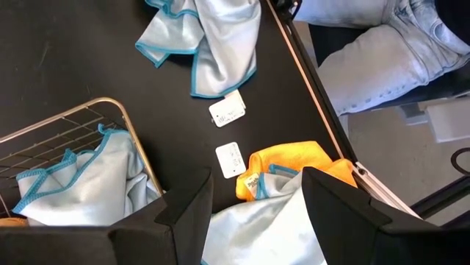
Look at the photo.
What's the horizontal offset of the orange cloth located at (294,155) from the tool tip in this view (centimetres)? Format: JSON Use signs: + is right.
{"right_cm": 7.8}

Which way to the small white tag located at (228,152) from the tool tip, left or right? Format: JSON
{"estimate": "left"}

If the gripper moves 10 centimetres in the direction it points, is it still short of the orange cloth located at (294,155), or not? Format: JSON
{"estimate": true}

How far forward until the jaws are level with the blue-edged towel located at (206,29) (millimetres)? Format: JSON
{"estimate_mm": 299}

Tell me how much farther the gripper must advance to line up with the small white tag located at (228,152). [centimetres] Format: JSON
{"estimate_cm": 24.3}

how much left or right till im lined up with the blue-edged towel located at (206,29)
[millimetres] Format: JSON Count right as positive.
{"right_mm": -58}

